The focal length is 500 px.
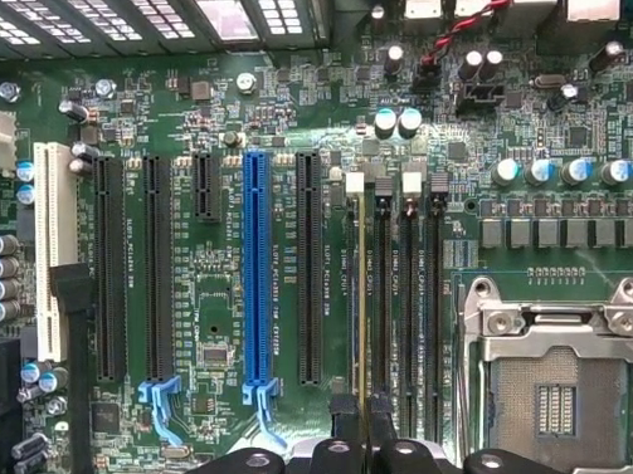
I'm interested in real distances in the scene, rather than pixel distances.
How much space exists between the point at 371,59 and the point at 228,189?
3.01 inches

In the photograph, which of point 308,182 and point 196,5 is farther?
point 308,182

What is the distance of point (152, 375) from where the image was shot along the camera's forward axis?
193mm

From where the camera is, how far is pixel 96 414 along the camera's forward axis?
0.205 meters

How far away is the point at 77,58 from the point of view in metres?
0.209

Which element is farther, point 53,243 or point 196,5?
point 53,243

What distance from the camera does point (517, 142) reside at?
0.627ft

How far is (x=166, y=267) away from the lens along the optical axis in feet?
0.663

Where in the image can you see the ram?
[363, 306]

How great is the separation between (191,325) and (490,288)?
0.393ft

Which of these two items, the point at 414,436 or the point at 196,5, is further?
the point at 414,436

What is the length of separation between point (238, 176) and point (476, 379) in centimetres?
12.3

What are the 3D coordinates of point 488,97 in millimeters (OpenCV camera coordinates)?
(64, -52, 185)

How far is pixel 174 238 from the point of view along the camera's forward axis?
8.02 inches

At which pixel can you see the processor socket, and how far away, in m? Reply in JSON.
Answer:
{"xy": [554, 395], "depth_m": 0.185}

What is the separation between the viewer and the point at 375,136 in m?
0.197

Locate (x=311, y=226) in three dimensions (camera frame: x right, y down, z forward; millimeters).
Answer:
(-2, -4, 194)

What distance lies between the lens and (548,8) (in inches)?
6.64

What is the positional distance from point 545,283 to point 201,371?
0.463 feet
